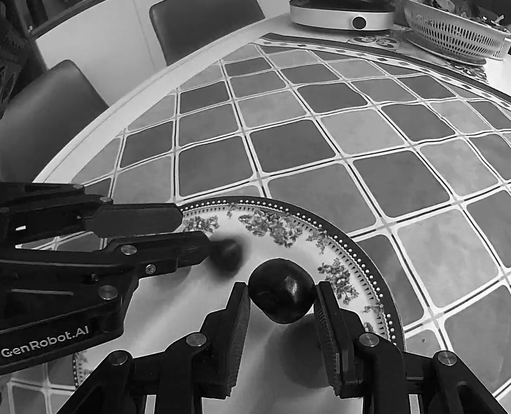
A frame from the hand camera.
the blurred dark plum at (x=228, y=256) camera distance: 0.179 m.
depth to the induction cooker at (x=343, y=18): 0.413 m.
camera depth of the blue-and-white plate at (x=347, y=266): 0.152 m.
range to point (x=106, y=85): 0.778 m.
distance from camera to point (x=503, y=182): 0.178 m.
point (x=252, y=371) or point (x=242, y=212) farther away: Point (x=242, y=212).
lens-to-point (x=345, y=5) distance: 0.413 m.
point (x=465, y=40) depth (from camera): 0.290 m.
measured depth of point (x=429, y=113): 0.254 m.
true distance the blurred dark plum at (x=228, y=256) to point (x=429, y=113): 0.275 m.
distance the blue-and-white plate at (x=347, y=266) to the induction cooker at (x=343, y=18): 0.503 m.
